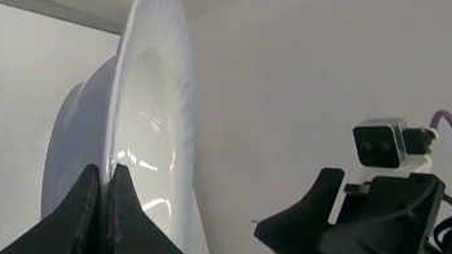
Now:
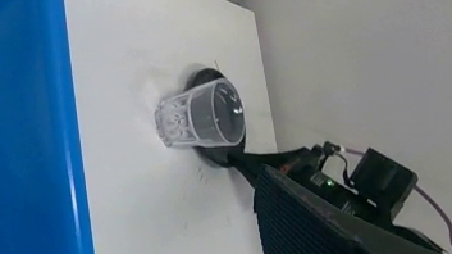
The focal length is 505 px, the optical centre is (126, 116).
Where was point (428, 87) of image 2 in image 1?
[329, 113]
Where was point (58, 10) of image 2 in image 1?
out of view
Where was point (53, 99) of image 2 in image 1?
out of view
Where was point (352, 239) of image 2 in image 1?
on the gripper
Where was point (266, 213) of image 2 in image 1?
on the gripper
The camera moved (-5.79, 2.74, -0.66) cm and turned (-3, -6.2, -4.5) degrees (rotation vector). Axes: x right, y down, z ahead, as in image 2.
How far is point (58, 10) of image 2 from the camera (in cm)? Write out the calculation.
Match in image 1: out of view, so can't triangulate
Estimated depth ≈ 31.8 cm
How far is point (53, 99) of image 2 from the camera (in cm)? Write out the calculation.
Match in image 1: out of view, so can't triangulate
Estimated depth ≈ 30.9 cm
